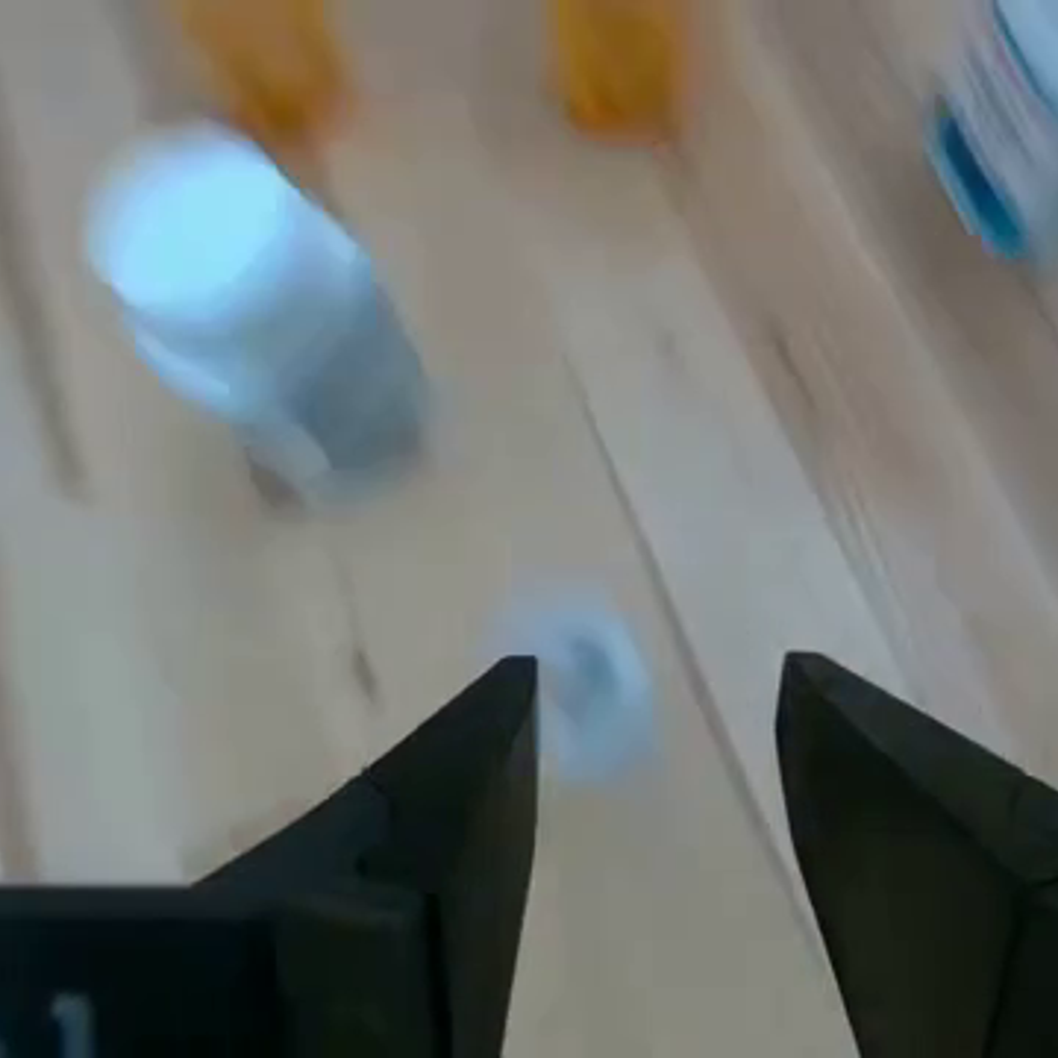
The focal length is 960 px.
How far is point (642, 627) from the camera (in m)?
0.235
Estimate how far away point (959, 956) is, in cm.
6.6
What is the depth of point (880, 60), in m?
0.271
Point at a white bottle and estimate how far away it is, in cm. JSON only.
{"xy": [236, 268], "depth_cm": 17.8}
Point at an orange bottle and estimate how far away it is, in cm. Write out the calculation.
Location: (612, 77)
Endpoints: (553, 69), (683, 69)
Apparent size = 683 − 553 = 130 px
True size ≈ 3.8 cm
Distance from the camera = focal length × true size / apparent size = 960 × 3.8 / 130 = 28.1 cm
